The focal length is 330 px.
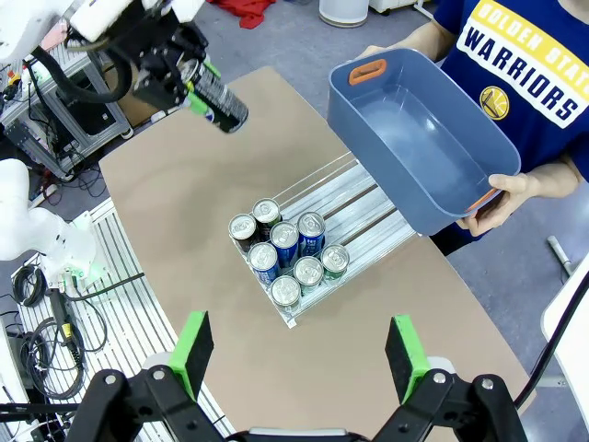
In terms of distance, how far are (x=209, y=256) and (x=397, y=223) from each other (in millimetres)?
436

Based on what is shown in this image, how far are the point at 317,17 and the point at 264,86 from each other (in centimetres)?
194.2

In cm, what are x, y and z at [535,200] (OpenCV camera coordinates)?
(158.5, -19.0, 176.9)

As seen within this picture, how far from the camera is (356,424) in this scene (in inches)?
23.33

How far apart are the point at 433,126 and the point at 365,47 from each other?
2.027 metres

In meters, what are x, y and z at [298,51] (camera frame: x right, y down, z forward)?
(0.036, -1.289, 2.170)

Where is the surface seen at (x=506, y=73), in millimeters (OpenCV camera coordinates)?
(376, -275, 454)

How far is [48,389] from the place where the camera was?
2.349ft

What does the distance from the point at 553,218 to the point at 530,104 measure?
6.015 feet

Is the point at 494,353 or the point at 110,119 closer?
the point at 494,353

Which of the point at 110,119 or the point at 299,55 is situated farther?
the point at 299,55

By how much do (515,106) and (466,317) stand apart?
46.0cm

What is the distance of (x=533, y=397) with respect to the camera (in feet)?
1.932

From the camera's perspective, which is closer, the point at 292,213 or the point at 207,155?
the point at 292,213

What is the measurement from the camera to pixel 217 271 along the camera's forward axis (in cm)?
71.9

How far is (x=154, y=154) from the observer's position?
2.756 feet

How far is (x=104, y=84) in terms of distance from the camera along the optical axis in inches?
58.60

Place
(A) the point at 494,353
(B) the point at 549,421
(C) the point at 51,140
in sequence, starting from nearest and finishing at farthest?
(A) the point at 494,353, (B) the point at 549,421, (C) the point at 51,140

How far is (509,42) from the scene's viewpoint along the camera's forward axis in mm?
413

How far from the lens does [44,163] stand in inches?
61.27

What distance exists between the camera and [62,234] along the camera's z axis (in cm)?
72.4

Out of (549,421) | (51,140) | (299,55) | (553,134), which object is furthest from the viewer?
(299,55)

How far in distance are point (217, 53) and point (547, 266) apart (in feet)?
8.847
